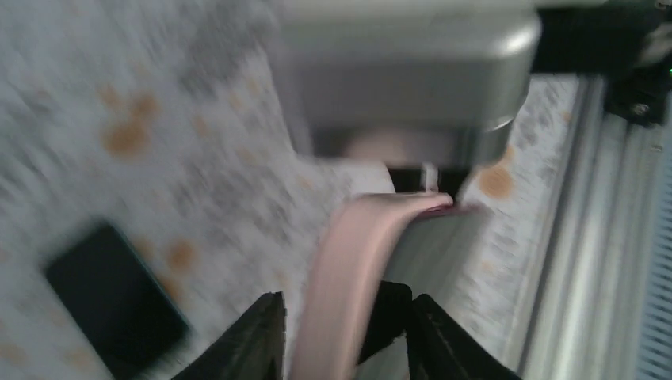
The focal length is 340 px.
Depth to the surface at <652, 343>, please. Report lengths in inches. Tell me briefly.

Roughly 13.1 inches.

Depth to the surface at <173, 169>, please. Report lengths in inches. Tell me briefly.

Roughly 14.0 inches.

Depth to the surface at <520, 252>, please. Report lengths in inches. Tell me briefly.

Roughly 14.0 inches.

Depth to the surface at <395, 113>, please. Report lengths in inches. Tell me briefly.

Roughly 2.4 inches.

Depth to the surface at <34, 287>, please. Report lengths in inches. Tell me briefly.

Roughly 12.2 inches.

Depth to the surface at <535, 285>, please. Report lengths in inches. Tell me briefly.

Roughly 13.6 inches.

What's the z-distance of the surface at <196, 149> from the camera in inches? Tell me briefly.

The depth is 14.3 inches.

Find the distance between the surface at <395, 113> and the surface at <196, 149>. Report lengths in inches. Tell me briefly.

They're about 13.5 inches apart.

